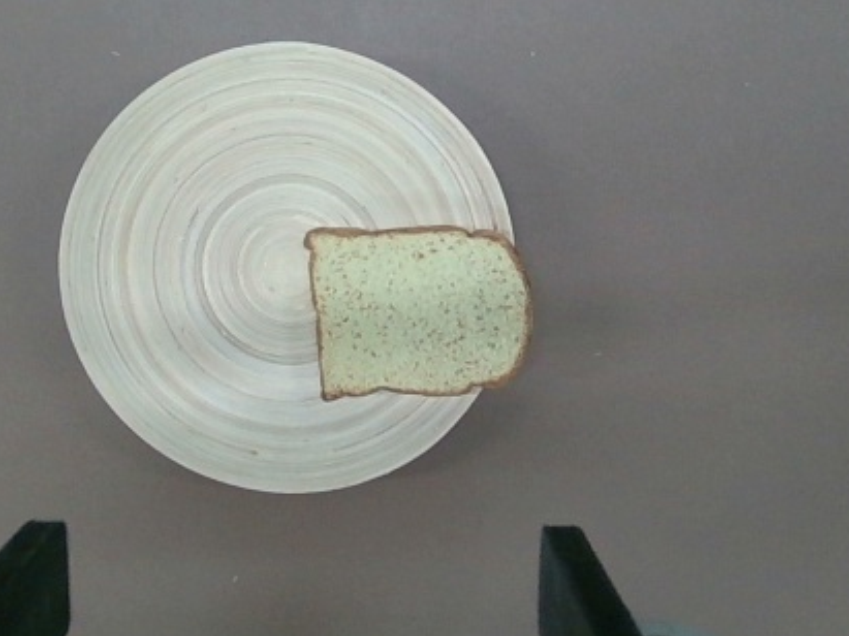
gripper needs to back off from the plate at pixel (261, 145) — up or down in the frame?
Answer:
down
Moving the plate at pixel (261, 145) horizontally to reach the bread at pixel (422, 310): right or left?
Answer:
right
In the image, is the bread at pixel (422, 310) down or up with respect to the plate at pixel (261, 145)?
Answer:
down
